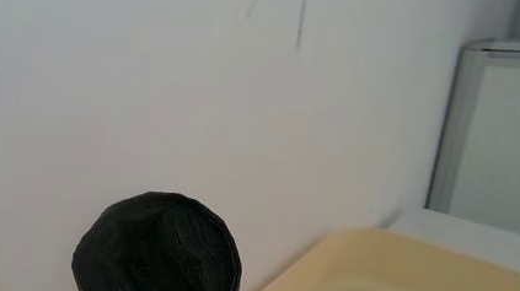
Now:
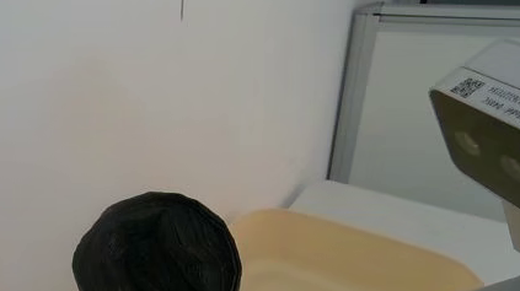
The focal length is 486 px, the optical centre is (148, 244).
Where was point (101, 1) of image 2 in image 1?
[232, 40]
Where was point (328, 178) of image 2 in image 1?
[427, 207]
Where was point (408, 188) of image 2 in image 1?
[513, 222]
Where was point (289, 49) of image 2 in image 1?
[392, 82]
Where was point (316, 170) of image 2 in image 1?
[414, 199]
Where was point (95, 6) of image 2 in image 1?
[227, 44]
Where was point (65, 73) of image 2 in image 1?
[200, 95]
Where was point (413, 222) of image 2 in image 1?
[515, 255]
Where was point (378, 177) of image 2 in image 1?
[480, 210]
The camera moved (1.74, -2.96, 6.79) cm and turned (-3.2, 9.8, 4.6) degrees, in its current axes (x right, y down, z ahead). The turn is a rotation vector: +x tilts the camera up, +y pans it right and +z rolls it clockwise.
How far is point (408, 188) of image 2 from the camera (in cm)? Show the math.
In image 1: (513, 222)
Lens distortion: too large to triangulate
Estimated depth: about 77.3 cm
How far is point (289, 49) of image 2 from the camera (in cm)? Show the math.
In image 1: (392, 82)
Lens distortion: small
Without the rotation = (392, 82) rotated by (3.2, -9.8, -4.6) degrees = (285, 48)
Disparity in x = 285 - 289 = -4 px, too small to triangulate
Estimated depth: about 55.7 cm
